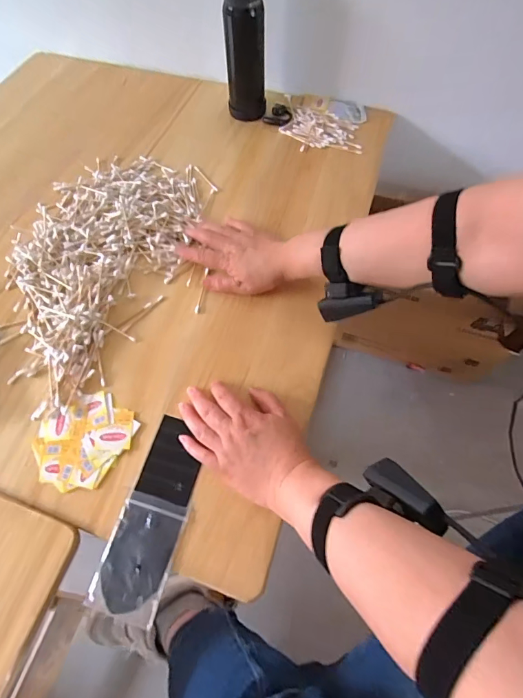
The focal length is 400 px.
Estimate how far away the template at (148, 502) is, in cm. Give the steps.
Edges: (186, 426), (114, 614)
Real size ≈ 20.6 cm
Size in the image = √((186 - 114)² + (614 - 426)²) = 201 px
Distance = focal length · real size / size in the image = 400 · 20.6 / 201 = 41.0 cm
